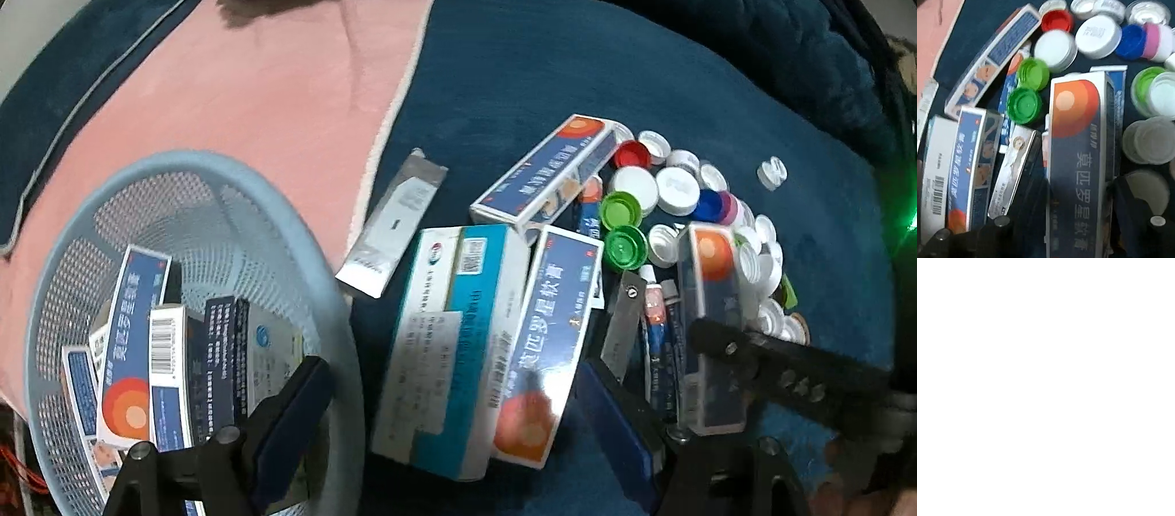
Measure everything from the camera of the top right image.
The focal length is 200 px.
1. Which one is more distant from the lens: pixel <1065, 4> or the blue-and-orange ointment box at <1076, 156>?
Pixel <1065, 4>
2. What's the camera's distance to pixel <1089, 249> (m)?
0.100 metres
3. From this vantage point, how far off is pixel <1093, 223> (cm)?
10.3 centimetres
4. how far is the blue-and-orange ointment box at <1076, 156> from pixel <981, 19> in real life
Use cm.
24.1 centimetres
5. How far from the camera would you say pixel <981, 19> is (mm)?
247 millimetres
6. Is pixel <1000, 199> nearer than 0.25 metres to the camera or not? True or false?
True
